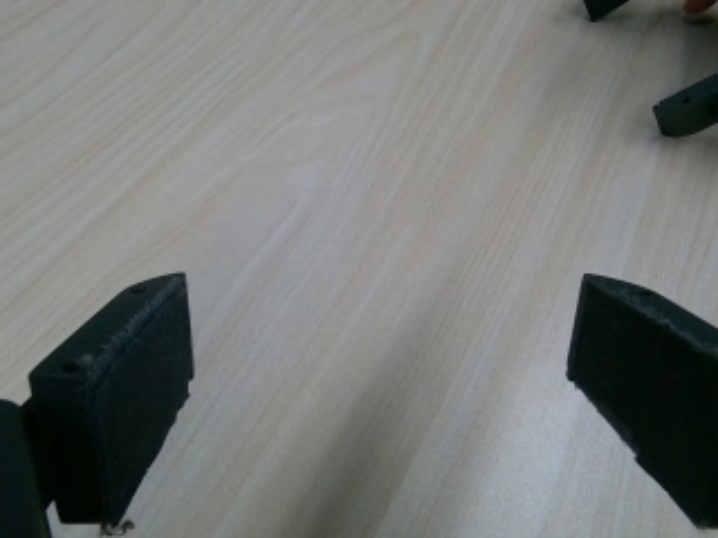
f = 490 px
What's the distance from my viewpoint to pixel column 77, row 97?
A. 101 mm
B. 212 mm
B
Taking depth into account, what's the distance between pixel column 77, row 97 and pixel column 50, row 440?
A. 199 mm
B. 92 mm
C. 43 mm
A
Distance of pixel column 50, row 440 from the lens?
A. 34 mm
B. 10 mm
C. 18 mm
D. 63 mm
D
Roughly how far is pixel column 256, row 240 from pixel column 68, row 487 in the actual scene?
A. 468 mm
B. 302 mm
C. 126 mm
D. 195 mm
C
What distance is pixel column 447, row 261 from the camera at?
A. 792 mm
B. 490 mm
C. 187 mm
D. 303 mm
C
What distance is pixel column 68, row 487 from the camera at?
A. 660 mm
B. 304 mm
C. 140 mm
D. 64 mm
D
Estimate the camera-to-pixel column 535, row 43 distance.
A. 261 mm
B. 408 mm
A
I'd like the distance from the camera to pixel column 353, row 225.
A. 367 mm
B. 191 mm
B
